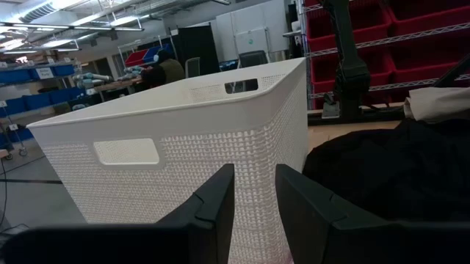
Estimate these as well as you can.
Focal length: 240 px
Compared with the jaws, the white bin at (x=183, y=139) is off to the left.
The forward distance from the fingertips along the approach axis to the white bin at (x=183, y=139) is 6 cm.
